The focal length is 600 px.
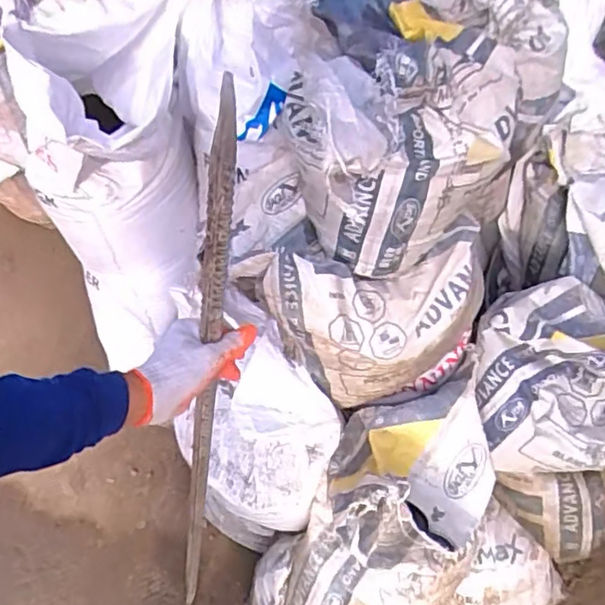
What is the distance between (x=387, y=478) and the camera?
82.0 cm

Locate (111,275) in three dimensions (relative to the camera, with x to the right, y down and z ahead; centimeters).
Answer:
(-34.5, -4.8, 108.5)

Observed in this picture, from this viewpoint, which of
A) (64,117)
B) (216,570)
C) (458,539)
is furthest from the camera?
(216,570)

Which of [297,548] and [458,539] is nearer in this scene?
[458,539]

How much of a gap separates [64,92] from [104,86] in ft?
0.904

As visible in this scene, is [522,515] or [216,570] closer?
[522,515]

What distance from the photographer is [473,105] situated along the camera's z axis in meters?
0.754

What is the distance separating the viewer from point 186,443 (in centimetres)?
102.0

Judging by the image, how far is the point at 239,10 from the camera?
838 mm

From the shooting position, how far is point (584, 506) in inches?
39.68

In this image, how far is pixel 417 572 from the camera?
84.9 cm

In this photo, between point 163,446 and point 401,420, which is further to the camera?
point 163,446

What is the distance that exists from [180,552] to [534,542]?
2.350ft

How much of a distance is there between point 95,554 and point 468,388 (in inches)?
35.53

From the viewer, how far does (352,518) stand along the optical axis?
787 mm

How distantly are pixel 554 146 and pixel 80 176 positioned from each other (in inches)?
30.95

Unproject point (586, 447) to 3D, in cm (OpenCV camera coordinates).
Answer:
(44.5, 22.7, 92.8)

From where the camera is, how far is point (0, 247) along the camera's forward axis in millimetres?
1747

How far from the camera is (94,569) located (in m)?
1.290

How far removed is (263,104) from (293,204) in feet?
0.505

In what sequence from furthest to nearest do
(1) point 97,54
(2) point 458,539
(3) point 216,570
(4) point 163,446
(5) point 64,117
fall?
(4) point 163,446 → (3) point 216,570 → (1) point 97,54 → (2) point 458,539 → (5) point 64,117

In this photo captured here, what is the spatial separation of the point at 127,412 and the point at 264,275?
0.307 m

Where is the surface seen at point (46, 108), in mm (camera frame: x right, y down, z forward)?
(-314, -238, 739)
